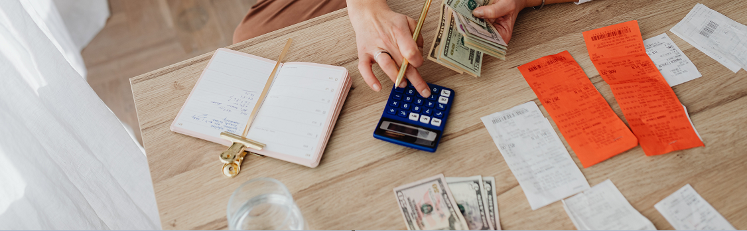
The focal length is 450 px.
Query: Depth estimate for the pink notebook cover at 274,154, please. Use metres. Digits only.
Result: 0.571
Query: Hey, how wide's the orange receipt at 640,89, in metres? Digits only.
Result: 0.069
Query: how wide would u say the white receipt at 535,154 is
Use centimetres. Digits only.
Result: 7.4
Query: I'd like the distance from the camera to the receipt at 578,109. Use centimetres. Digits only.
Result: 59.9
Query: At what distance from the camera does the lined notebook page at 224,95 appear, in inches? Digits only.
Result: 24.8
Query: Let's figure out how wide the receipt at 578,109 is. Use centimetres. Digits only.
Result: 6.9
